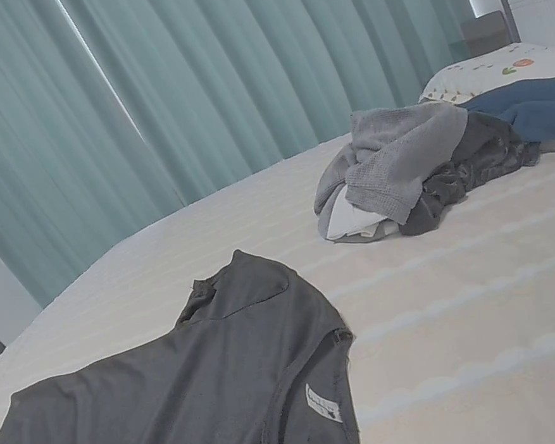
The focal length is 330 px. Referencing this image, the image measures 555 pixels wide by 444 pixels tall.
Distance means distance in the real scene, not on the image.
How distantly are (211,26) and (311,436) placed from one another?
173.0cm

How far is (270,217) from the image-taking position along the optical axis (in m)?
0.695

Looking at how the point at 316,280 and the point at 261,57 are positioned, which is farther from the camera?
the point at 261,57

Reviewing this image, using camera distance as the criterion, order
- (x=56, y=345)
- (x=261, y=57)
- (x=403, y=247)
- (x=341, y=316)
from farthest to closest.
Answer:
(x=261, y=57)
(x=56, y=345)
(x=403, y=247)
(x=341, y=316)

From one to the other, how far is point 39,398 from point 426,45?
75.07 inches

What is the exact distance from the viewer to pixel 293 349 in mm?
270

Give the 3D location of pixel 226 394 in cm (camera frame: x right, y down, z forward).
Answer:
(-4.5, 15.1, 26.1)

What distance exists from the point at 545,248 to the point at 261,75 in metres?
1.524

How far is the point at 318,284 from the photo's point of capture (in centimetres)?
37.1

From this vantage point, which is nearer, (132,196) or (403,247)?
(403,247)

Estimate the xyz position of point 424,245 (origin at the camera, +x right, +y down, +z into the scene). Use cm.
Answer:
(16.4, 2.0, 35.4)

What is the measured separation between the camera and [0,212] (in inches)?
75.62

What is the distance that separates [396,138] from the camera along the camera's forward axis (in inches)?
16.48

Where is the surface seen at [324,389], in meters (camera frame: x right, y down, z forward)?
(0.037, 0.122, 0.219)

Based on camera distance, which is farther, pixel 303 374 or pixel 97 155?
pixel 97 155

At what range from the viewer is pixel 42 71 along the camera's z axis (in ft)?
5.212

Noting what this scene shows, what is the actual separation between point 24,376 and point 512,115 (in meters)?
1.037

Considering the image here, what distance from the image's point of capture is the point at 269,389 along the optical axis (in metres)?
0.242

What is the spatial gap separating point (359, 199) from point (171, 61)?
1533 millimetres

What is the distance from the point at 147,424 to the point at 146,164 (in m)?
1.718

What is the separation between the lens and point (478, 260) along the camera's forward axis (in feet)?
0.952

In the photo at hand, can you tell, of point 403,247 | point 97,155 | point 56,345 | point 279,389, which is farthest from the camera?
point 97,155

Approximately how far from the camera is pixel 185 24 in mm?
1500
